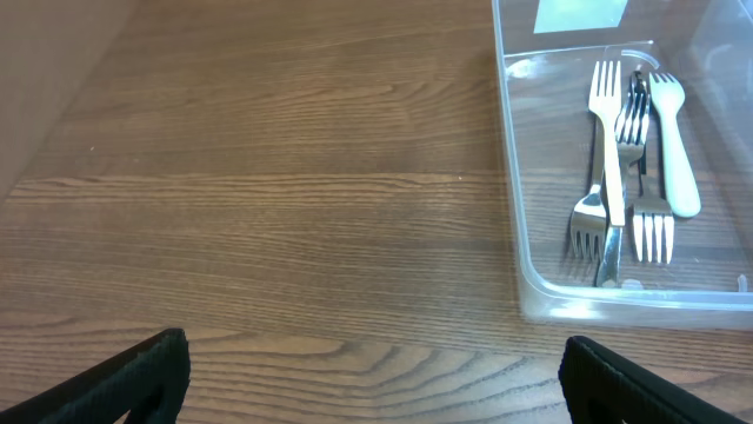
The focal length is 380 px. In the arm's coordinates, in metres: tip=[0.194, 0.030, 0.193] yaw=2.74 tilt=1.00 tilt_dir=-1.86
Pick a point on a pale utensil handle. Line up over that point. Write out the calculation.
Pale utensil handle: pixel (680, 189)
Spot straight below the gripper: (425, 405)
Gap right in the picture: about 0.214 m
Gap up in the picture: about 0.153 m
Picture right, in the arm's axes = (cos(yaw), sin(yaw)) = (cos(2.74), sin(2.74)) = (-0.920, 0.391)
Picture up, in the arm's axes = (-sin(yaw), cos(yaw)) = (-0.391, -0.920)
Move = gap right * picture right + gap up * picture up = 0.214 * (-0.920, 0.391) + 0.153 * (-0.391, -0.920) = (-0.257, -0.057) m
New position = tip + move = (0.194, 0.030) + (-0.257, -0.057) = (-0.063, -0.027) m
Length of the move = sqrt((-0.257)^2 + (-0.057)^2) = 0.263 m
Lined up before moving (within 0.02 m)? 0.263 >= 0.02, so no
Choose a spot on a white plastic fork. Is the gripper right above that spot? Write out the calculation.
White plastic fork: pixel (605, 99)
Spot straight below the gripper: (425, 405)
Gap right in the picture: about 0.188 m
Gap up in the picture: about 0.259 m
Picture right, in the arm's axes = (cos(yaw), sin(yaw)) = (cos(2.74), sin(2.74)) = (-0.920, 0.391)
Picture up, in the arm's axes = (-sin(yaw), cos(yaw)) = (-0.391, -0.920)
Move = gap right * picture right + gap up * picture up = 0.188 * (-0.920, 0.391) + 0.259 * (-0.391, -0.920) = (-0.274, -0.165) m
New position = tip + move = (0.194, 0.030) + (-0.274, -0.165) = (-0.080, -0.135) m
Length of the move = sqrt((-0.274)^2 + (-0.165)^2) = 0.320 m
Lined up (within 0.02 m)? 0.320 >= 0.02, so no
